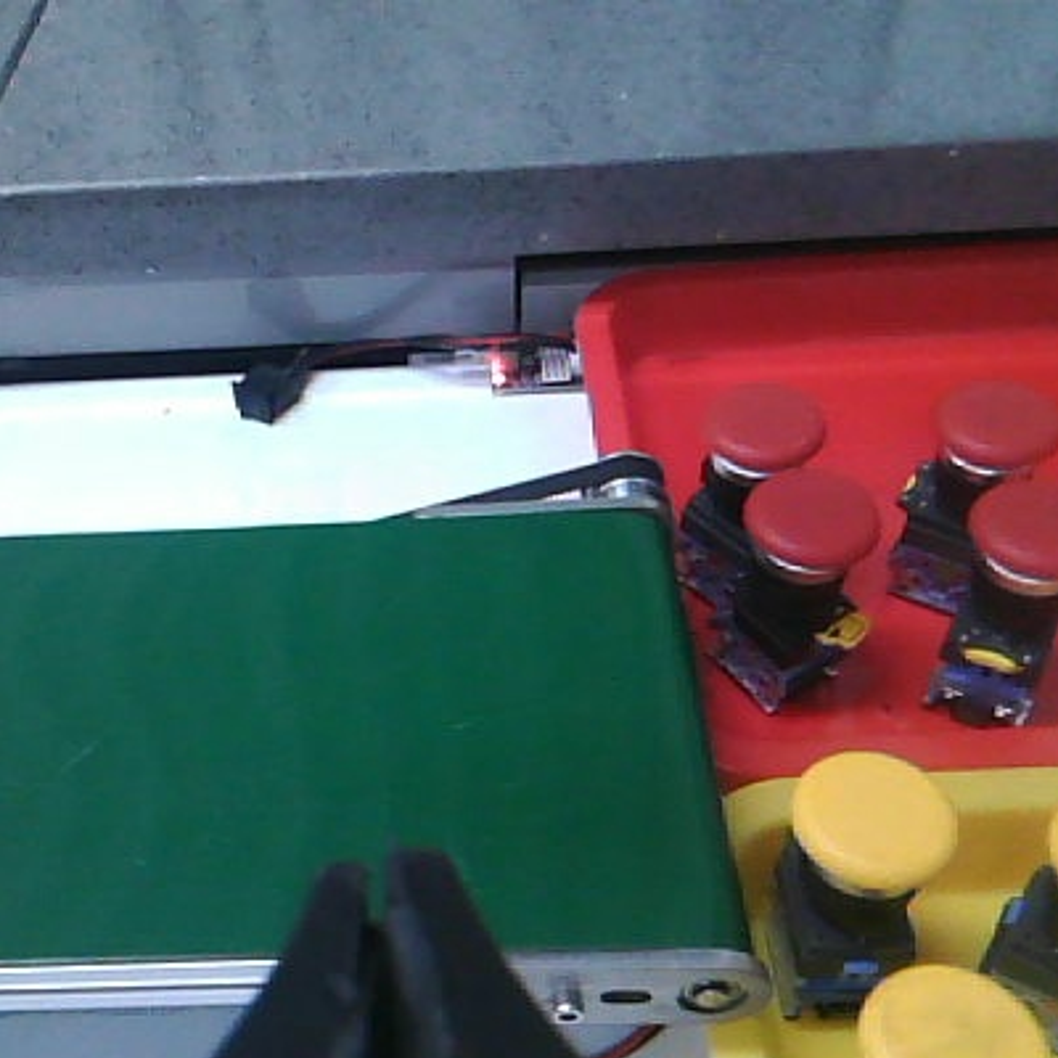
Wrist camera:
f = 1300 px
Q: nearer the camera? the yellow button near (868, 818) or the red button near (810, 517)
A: the yellow button
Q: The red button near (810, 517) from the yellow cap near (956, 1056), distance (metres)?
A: 0.161m
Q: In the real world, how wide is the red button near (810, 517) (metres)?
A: 0.037m
